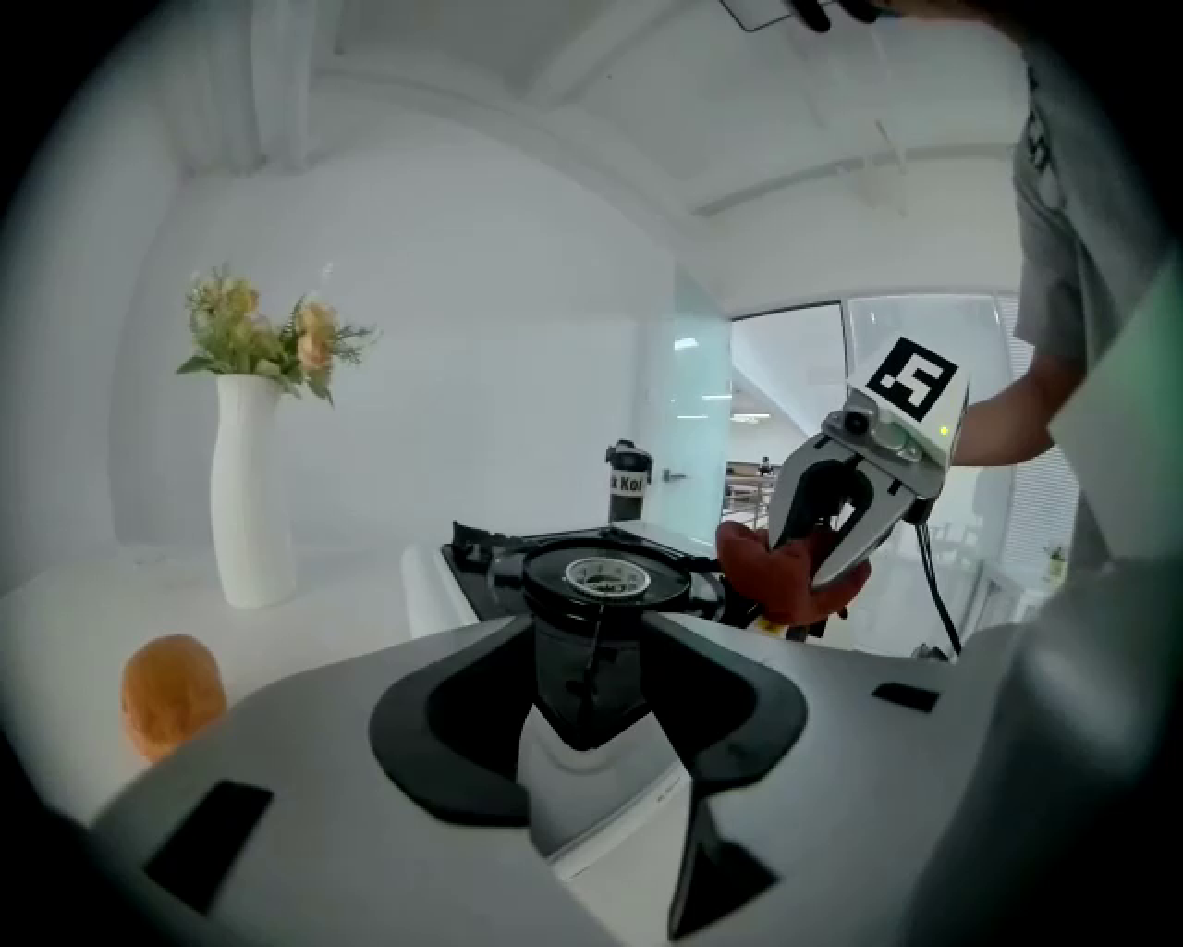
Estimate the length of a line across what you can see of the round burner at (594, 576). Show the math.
Real size ≈ 6.8 cm
Opposite edges: (564, 573), (650, 584)
Size in the image = √((650 − 564)² + (584 − 573)²) = 87 px
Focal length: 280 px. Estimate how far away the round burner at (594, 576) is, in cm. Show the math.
Depth = focal length × real size ÷ size in the image = 280 × 6.8 ÷ 87 = 21.9 cm
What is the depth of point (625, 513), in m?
0.59
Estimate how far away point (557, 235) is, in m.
1.05
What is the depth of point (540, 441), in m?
1.14
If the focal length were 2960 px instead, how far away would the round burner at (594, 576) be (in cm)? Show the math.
Depth = focal length × real size ÷ size in the image = 2960 × 6.8 ÷ 87 = 231.4 cm
